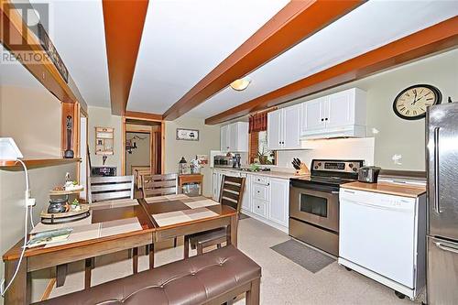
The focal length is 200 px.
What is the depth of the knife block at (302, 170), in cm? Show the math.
Opposite edges: (295, 172), (310, 172)
True size ≈ 26.3 cm
Apparent size = 310 − 295 = 15 px
Depth = focal length × true size / apparent size = 200 × 26.3 / 15 = 350.7 cm
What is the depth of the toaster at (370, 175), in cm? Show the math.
Opposite edges: (357, 174), (379, 174)
True size ≈ 25.1 cm
Apparent size = 379 − 357 = 22 px
Depth = focal length × true size / apparent size = 200 × 25.1 / 22 = 228.2 cm
